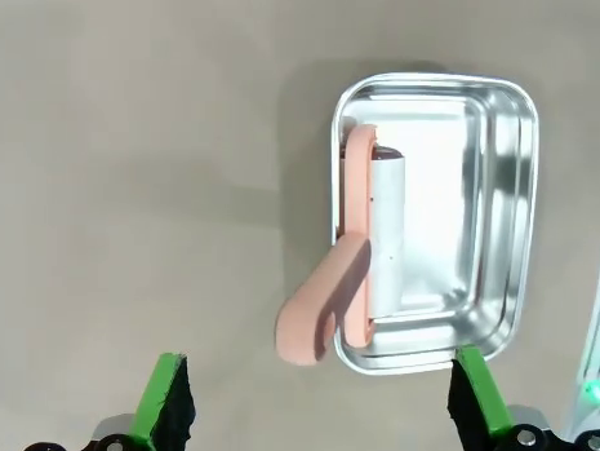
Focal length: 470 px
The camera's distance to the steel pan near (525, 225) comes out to 27.2 cm.
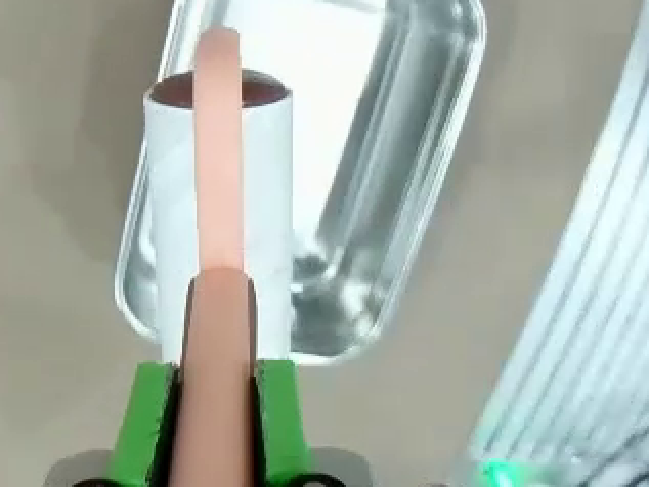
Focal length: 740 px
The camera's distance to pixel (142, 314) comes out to 31.6 cm.
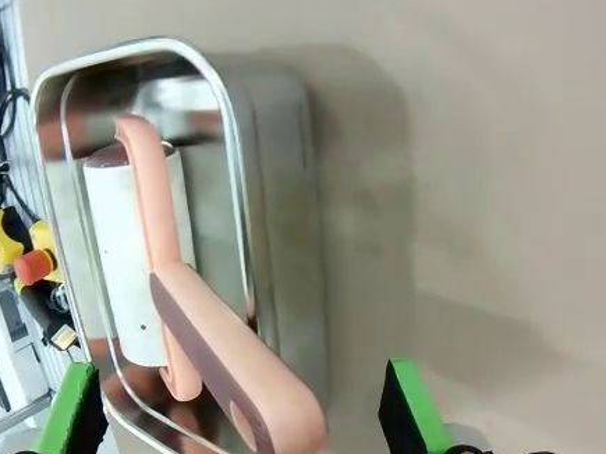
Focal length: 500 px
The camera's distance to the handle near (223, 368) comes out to 13.4 cm.
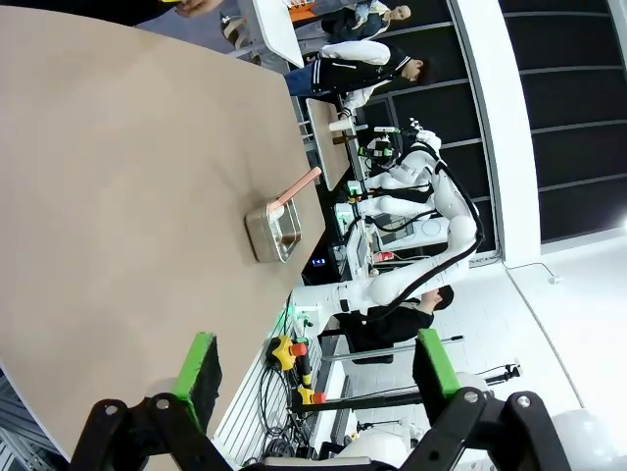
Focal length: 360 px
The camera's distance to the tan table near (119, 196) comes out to 37.8 cm.
